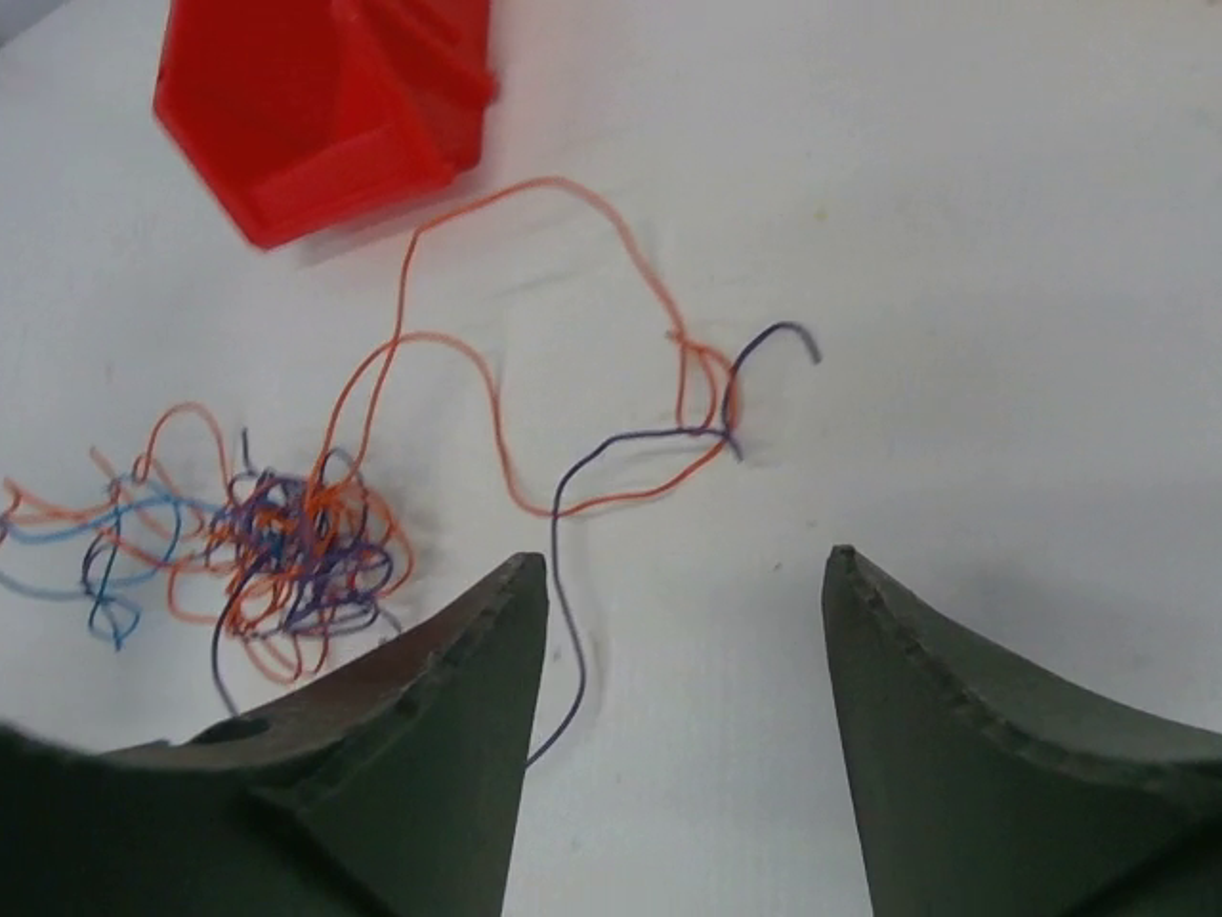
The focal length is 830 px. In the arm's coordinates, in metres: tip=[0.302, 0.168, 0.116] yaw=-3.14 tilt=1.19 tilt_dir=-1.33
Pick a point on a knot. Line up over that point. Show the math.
Knot: at (293, 545)
Spot straight below the gripper: (866, 603)
Error right in the picture ≈ -0.233 m
Error up in the picture ≈ 0.031 m
Picture right, in the arm's axes = (cos(yaw), sin(yaw)) = (cos(-3.14), sin(-3.14)) = (-1.000, -0.002)
Picture up, in the arm's axes = (-sin(yaw), cos(yaw)) = (0.002, -1.000)
Move = error right * picture right + error up * picture up = -0.233 * (-1.000, -0.002) + 0.031 * (0.002, -1.000) = (0.233, -0.031) m
New position = tip + move = (0.302, 0.168) + (0.233, -0.031) = (0.535, 0.137) m
Length of the move = sqrt(0.233^2 + (-0.031)^2) = 0.235 m
Lined up before moving (within 0.02 m)? 0.235 >= 0.02, so no
